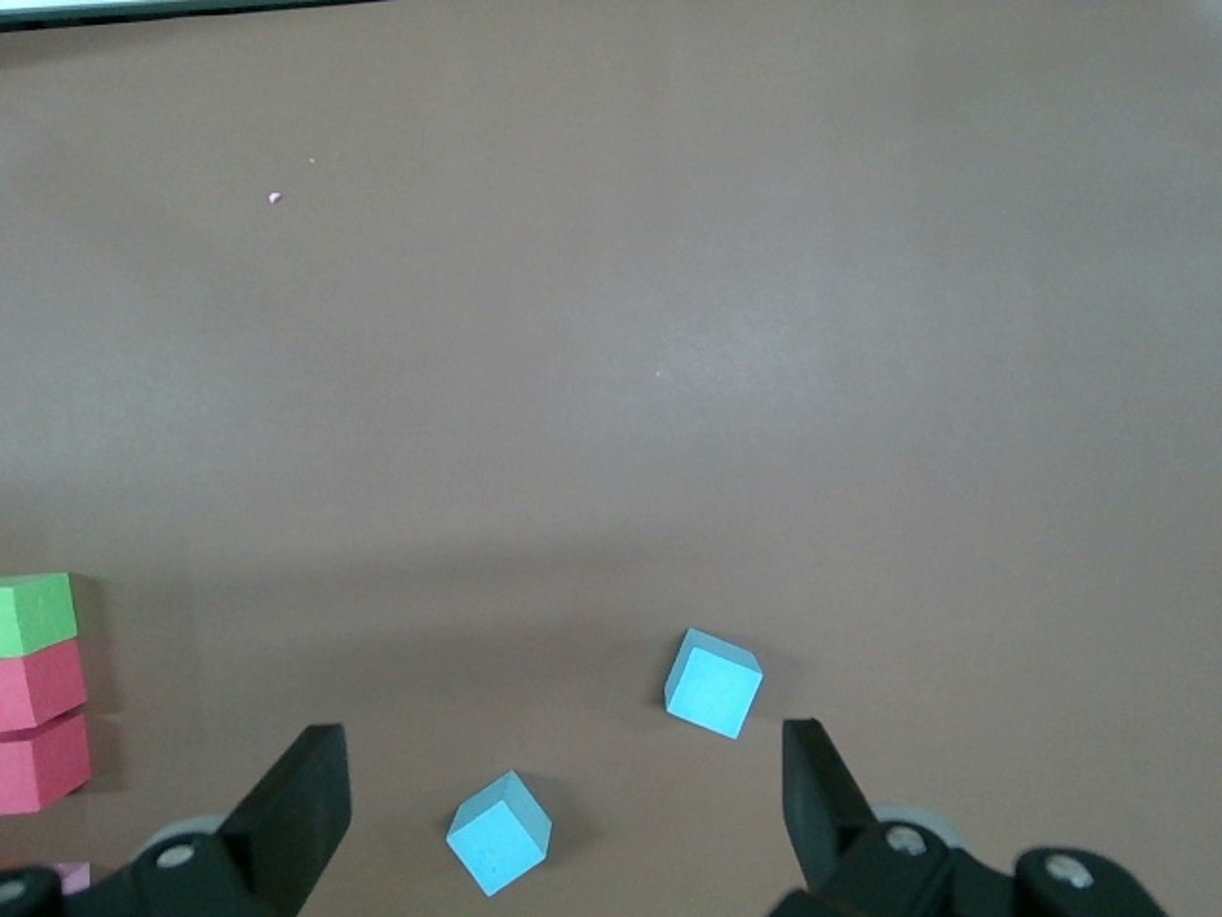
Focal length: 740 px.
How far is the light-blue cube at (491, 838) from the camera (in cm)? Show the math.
Actual size ≈ 7.6 cm
Edges: (460, 861), (539, 806)
Size in the image = √((539 - 460)² + (861 - 806)²) = 96 px
Distance from the camera = focal length × actual size / size in the image = 740 × 7.6 / 96 = 58.6 cm
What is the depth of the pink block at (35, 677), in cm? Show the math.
Actual size ≈ 5.7 cm
Edges: (29, 655), (48, 719)
Size in the image = √((48 - 29)² + (719 - 655)²) = 67 px
Distance from the camera = focal length × actual size / size in the image = 740 × 5.7 / 67 = 63.0 cm
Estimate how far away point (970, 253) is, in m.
0.631
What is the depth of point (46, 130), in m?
0.650
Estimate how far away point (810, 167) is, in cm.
63.3
